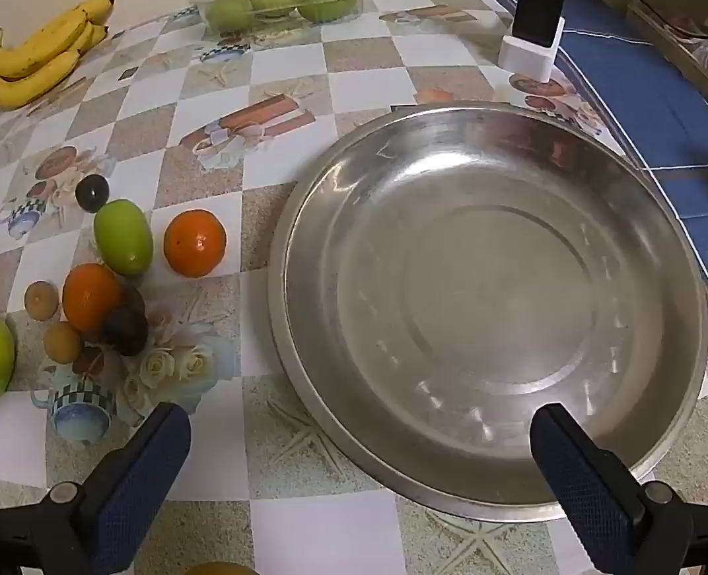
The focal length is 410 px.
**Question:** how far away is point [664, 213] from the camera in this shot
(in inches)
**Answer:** About 7.4 in from the camera.

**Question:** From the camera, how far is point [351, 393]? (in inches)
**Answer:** It's about 6.9 in away.

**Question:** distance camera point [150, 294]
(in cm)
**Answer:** 22.0 cm, roughly.

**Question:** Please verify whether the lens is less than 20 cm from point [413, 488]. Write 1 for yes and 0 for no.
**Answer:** 1

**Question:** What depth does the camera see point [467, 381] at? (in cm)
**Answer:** Its depth is about 18.6 cm.

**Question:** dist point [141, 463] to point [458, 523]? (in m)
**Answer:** I'd say 0.139 m.

